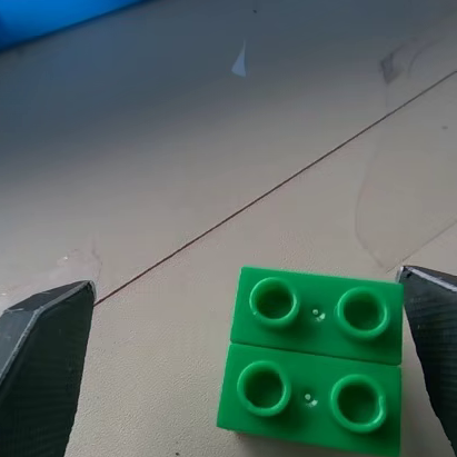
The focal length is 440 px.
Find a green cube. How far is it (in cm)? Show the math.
Location: (310, 399)
Edge pixels: (222, 387), (400, 412)
Span in the image = √((400 - 222)² + (412 - 387)²) = 180 px
True span ≈ 3.4 cm
Distance from the camera = focal length · true span / span in the image = 440 · 3.4 / 180 = 8.3 cm
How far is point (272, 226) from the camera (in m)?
0.14
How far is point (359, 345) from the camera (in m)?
0.09
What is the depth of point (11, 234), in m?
0.15
